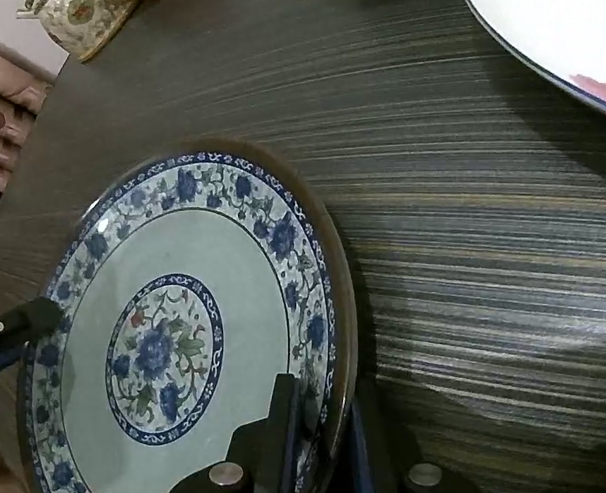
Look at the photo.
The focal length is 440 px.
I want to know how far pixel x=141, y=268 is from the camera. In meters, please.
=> 0.205 m
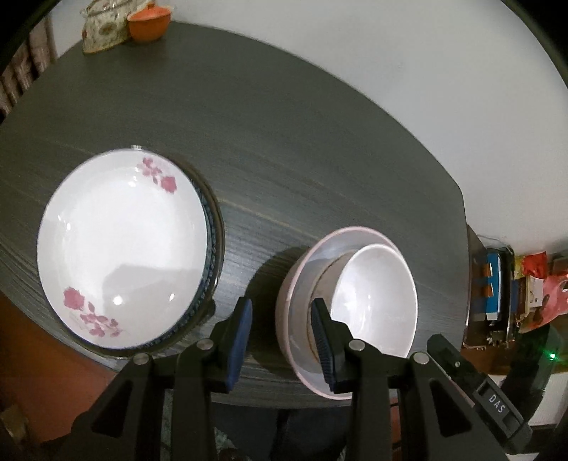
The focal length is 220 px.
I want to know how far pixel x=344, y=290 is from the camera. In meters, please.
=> 0.212 m
